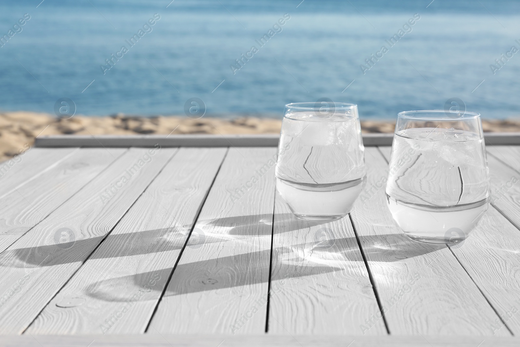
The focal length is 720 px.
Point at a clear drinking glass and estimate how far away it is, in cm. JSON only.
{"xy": [438, 175], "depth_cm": 58.2}
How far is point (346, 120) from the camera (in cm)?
63.7
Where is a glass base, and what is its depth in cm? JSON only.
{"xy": [435, 240], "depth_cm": 61.5}
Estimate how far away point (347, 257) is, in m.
0.598
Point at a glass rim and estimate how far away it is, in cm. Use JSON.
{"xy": [445, 112], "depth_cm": 61.0}
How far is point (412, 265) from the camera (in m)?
0.580
